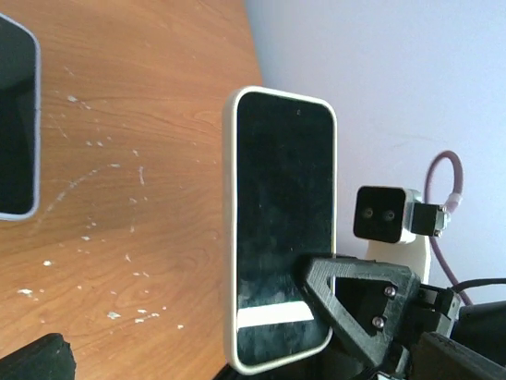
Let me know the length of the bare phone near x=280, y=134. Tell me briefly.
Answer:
Estimated 146 mm.
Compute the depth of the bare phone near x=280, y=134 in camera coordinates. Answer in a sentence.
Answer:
The depth is 186 mm.
